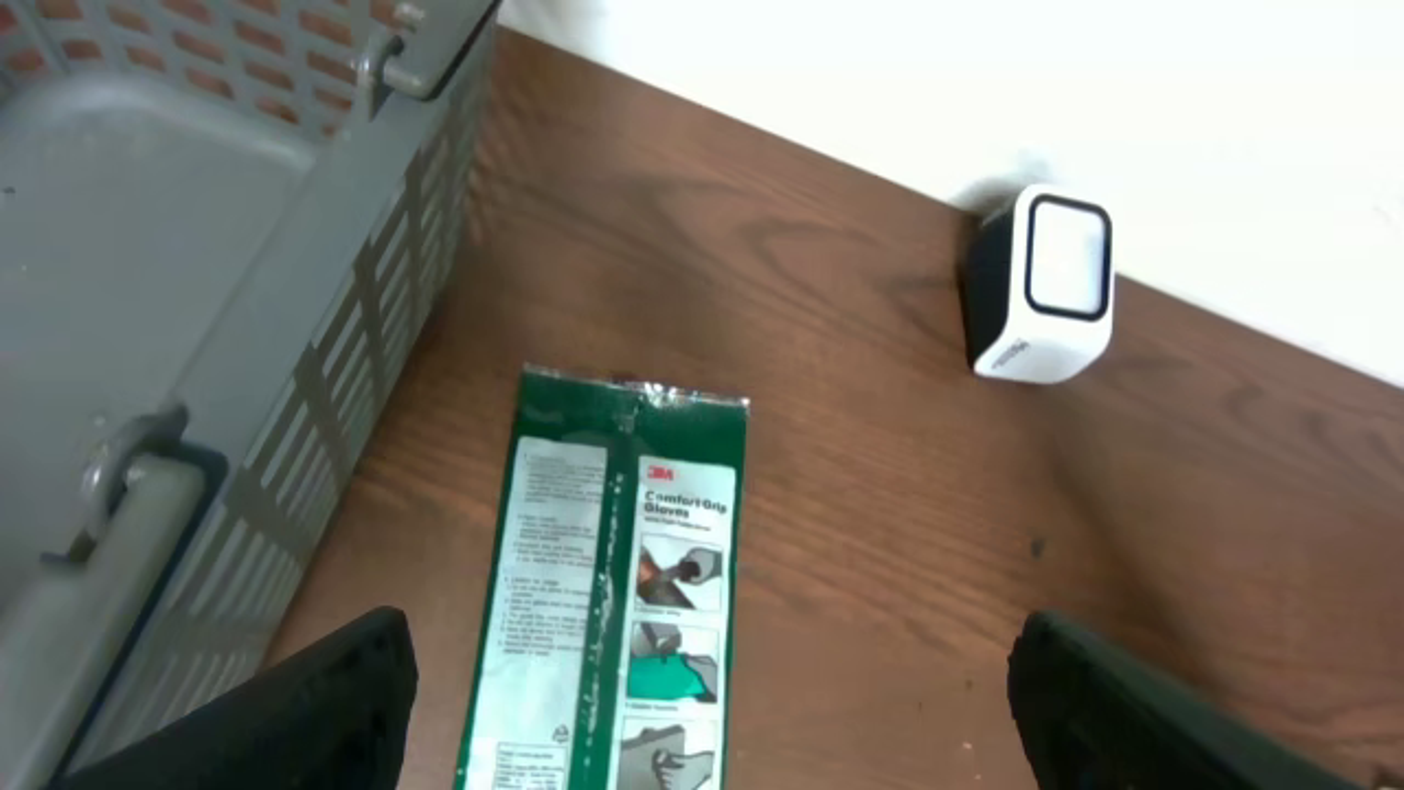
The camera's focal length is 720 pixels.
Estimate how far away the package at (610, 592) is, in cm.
40.9
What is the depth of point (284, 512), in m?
0.252
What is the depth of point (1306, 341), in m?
0.650
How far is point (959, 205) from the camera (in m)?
0.591
